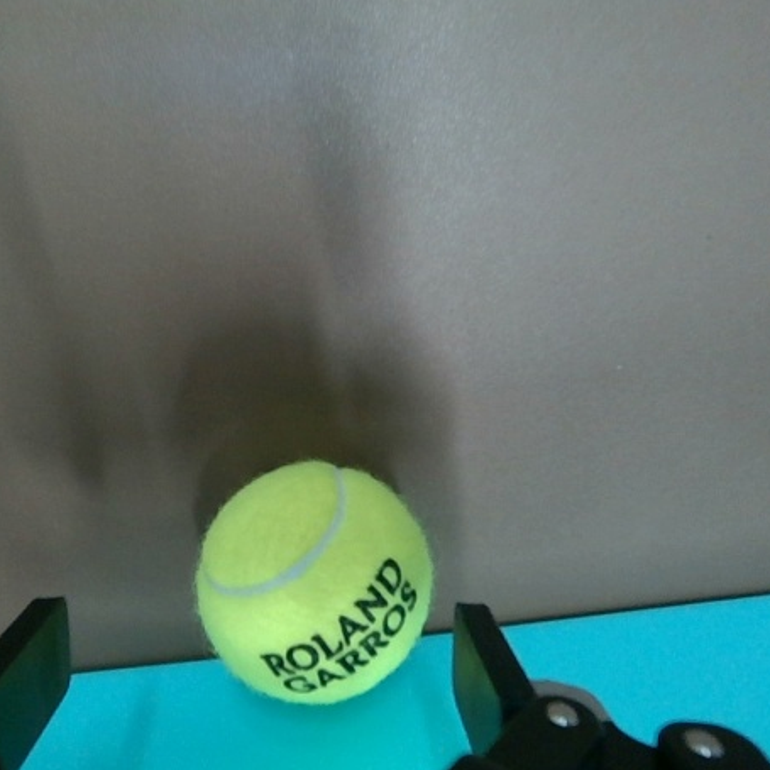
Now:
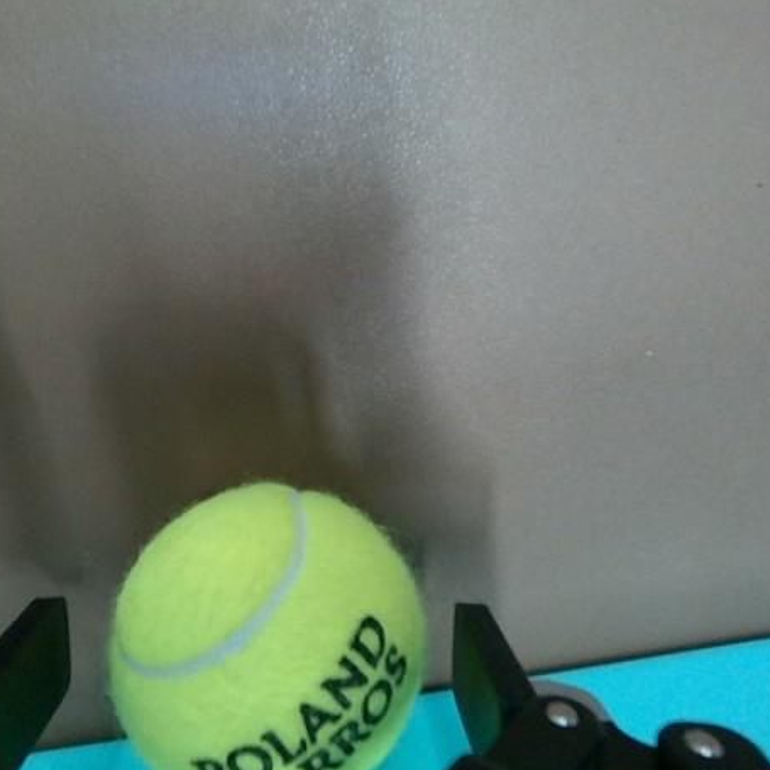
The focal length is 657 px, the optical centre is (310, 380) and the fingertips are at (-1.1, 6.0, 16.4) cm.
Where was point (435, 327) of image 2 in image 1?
[426, 314]
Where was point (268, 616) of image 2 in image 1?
[318, 554]
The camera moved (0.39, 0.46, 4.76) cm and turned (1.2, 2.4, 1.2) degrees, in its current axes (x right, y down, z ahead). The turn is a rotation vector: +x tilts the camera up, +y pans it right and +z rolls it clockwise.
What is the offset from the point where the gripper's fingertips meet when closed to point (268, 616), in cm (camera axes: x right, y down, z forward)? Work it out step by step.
In image 1: (318, 554)
Lens distortion: small
Corrected for the turn = (318, 554) rotated by (-1.2, -2.4, -1.2) degrees = (294, 569)
Shift in y = 569 - 616 = -47 px
Pixels from centre = 569 - 380 = 189 px
Depth = (focal length · move down - pixels from centre · move ahead) / shift = (657 · 0.46 - 189 · 4.76) / (-47) = (302.22 - 899.64) / (-47) = -597.42 / (-47) = 12.7 cm
Right of the camera = (x - centre x) · depth / focal length = (268 - 310) · 12.7 / 657 = -0.8 cm
Down from the camera = (y - centre y) · depth / focal length = (616 - 380) · 12.7 / 657 = 4.6 cm
From the fingertips = (right, down, depth) - fingertips = (-0.8, 4.6, 12.7) - (-1.1, 6.0, 16.4) = (0.3, -1.4, -3.7) cm
If I closed now, would that point be between the fingertips? no
